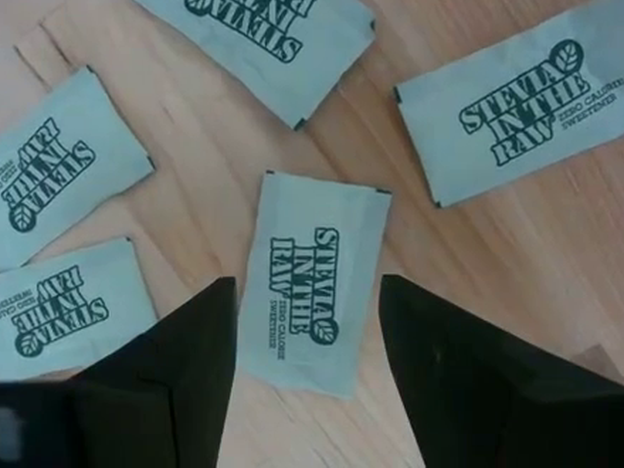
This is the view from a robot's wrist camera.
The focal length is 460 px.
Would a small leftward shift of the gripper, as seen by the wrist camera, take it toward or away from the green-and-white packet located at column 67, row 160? Toward
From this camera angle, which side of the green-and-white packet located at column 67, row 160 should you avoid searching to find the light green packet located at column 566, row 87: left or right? Left
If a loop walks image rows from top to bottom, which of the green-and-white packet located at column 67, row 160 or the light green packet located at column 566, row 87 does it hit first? The light green packet
